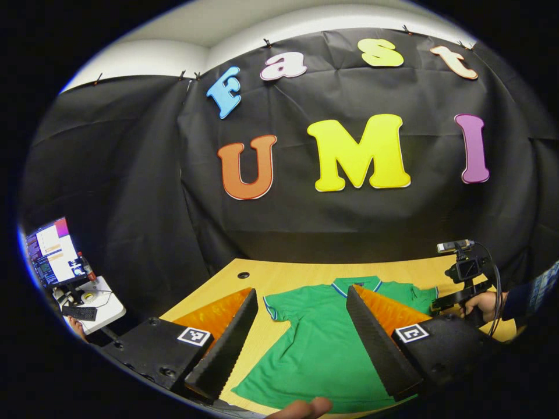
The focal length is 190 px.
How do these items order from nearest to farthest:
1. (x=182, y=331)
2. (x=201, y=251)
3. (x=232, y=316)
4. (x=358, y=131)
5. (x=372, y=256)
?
(x=182, y=331) → (x=232, y=316) → (x=358, y=131) → (x=372, y=256) → (x=201, y=251)

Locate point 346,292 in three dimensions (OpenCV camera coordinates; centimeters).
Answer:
(20.1, 29.2, 49.5)

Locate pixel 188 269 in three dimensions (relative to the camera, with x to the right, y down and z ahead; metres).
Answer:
(-0.506, 0.363, 0.887)

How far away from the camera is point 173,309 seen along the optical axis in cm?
48.2

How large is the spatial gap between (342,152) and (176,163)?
2.678 ft

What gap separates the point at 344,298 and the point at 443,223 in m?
0.46

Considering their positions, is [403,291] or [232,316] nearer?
[232,316]

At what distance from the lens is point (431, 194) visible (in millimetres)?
474

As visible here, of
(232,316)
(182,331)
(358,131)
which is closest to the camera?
(182,331)

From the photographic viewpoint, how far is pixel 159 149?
30.41 inches

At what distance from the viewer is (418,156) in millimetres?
473

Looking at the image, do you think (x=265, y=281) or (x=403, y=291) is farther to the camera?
(x=265, y=281)

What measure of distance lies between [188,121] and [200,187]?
43.3 centimetres

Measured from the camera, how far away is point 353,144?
56.0cm

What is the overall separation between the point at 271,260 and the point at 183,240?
1.574ft

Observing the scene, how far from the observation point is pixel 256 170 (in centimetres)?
74.5

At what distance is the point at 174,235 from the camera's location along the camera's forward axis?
2.774 feet

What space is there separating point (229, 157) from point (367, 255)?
0.75m

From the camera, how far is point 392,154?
510 millimetres

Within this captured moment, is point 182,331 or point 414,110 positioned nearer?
point 182,331

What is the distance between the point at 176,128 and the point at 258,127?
525mm

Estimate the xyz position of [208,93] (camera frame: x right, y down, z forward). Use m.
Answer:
(-0.419, -0.721, 0.793)

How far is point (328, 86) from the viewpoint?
0.55m
